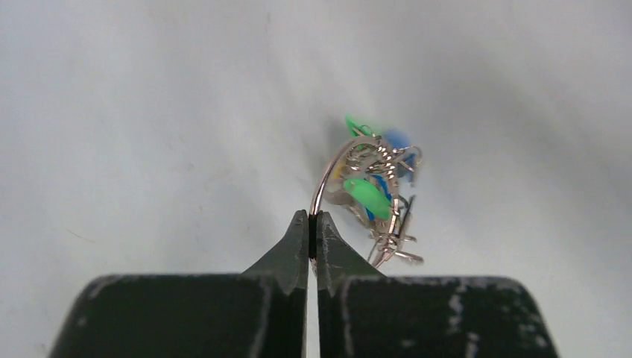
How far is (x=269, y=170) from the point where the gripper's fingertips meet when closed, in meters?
0.141

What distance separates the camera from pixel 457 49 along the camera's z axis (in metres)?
0.278

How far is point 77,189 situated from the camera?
29.8 centimetres

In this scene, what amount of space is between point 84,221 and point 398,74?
0.315m

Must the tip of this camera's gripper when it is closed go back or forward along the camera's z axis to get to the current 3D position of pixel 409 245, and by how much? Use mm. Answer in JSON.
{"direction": "forward", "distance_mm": 114}

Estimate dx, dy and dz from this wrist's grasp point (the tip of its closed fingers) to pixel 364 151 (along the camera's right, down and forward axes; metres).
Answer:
(0.036, -0.040, 0.086)

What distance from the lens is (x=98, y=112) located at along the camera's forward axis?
1.002ft

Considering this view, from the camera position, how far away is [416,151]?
0.270 metres

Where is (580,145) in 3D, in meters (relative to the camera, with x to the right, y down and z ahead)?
(0.214, -0.027, 0.259)

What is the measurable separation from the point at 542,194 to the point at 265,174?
229mm

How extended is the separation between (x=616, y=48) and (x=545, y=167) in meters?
0.117

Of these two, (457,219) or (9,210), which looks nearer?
(457,219)

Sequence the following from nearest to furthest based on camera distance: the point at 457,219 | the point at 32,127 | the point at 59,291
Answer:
1. the point at 457,219
2. the point at 59,291
3. the point at 32,127

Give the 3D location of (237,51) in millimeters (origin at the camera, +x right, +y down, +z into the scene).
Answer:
(-76, -119, 298)

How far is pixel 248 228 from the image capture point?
27.8 centimetres

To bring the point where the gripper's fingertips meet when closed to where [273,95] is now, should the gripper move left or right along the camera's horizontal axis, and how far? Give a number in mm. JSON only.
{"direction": "left", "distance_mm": 39}

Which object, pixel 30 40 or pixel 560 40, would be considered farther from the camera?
pixel 30 40

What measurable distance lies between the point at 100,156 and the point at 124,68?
0.287ft

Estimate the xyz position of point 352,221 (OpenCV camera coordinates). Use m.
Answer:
(0.029, 0.035, 0.269)

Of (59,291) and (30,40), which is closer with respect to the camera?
(59,291)

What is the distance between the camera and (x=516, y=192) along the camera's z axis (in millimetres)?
259

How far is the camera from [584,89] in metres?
0.264

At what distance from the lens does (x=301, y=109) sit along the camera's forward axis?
0.286 metres

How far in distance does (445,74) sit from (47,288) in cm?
40.5

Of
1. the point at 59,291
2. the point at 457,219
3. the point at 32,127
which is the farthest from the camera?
the point at 32,127

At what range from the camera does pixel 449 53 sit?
27.8 centimetres

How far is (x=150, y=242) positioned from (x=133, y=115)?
120 mm
